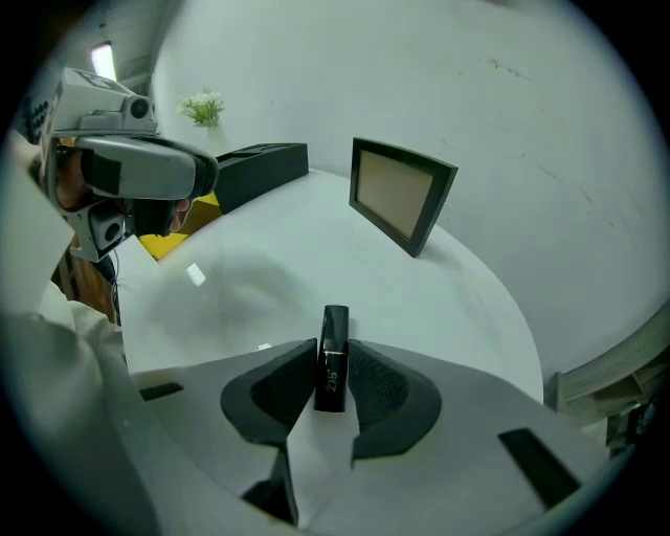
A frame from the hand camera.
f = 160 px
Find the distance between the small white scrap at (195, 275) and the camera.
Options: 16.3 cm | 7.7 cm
16.3 cm
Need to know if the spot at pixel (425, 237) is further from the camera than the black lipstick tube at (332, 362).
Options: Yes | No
Yes
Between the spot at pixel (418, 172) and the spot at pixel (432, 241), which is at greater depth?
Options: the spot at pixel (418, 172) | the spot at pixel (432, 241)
the spot at pixel (432, 241)
